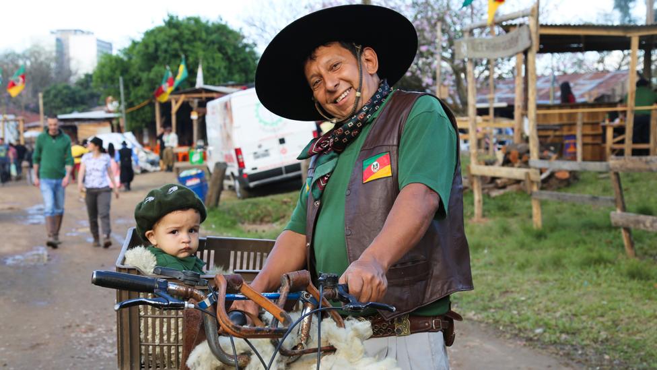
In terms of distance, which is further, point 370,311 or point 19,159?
point 19,159

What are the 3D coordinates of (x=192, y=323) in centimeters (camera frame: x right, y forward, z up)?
(-41, 204, -42)

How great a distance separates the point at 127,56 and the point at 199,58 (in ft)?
17.4

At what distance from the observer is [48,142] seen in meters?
10.4

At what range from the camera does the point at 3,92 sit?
6419 cm

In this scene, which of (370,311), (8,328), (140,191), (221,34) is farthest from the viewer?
(221,34)

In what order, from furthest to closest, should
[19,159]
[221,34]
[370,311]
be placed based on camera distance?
[221,34]
[19,159]
[370,311]

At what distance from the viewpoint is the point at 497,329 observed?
5.99 meters

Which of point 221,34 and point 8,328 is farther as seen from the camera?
point 221,34

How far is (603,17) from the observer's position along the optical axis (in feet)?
157

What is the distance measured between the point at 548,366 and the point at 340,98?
344 cm

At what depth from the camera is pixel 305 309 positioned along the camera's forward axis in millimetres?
1931

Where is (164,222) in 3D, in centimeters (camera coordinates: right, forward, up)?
(-95, 393, -21)

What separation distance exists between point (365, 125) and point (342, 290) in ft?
2.44

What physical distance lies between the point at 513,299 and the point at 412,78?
826 inches

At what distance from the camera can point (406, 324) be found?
2312 millimetres

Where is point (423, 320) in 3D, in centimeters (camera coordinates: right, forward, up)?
(33, 233, -46)

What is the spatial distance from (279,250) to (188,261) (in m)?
1.42

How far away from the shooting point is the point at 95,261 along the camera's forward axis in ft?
30.6

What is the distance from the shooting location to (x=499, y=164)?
13125 mm

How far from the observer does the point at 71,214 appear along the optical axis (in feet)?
49.2

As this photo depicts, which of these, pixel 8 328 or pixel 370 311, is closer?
pixel 370 311

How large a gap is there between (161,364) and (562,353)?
11.0ft
